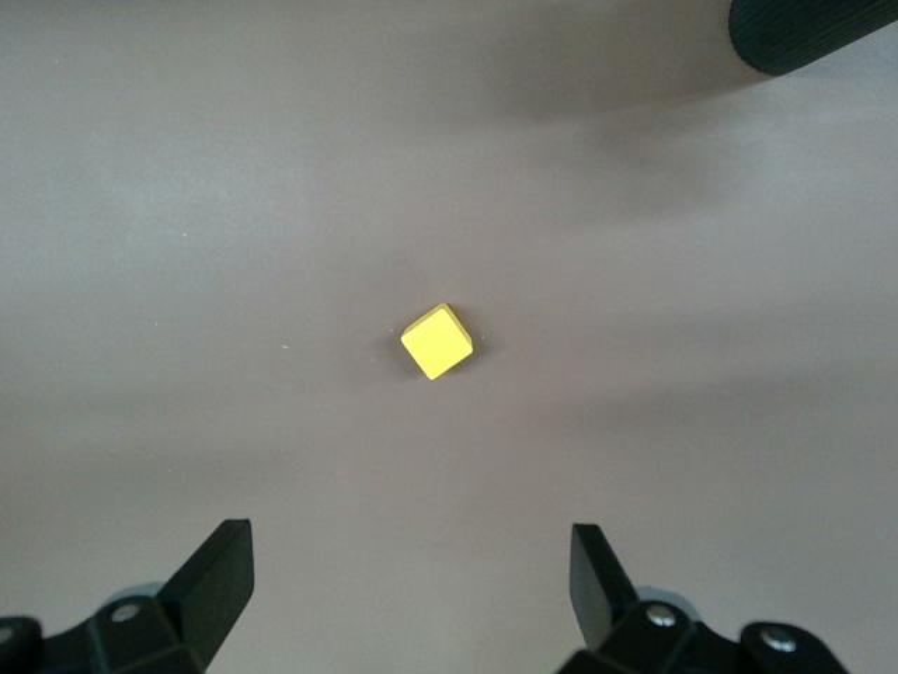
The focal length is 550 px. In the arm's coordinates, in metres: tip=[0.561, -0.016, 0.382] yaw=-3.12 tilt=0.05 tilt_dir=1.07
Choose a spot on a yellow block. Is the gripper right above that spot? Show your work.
Yellow block: at (438, 343)
Where the gripper would land: (445, 347)
Gap right in the image ≈ -0.007 m
Gap up in the image ≈ 0.004 m
Image right, in the arm's axes = (cos(yaw), sin(yaw)) = (cos(-3.12), sin(-3.12)) = (-1.000, -0.022)
Image up, in the arm's axes = (-sin(yaw), cos(yaw)) = (0.022, -1.000)
Move = gap right * image right + gap up * image up = -0.007 * (-1.000, -0.022) + 0.004 * (0.022, -1.000) = (0.007, -0.004) m
Target = tip + move = (0.561, -0.016) + (0.007, -0.004) = (0.568, -0.020) m
Length of the move = sqrt(0.007^2 + (-0.004)^2) = 0.008 m
Lined up (within 0.02 m)? 0.008 < 0.02, so yes
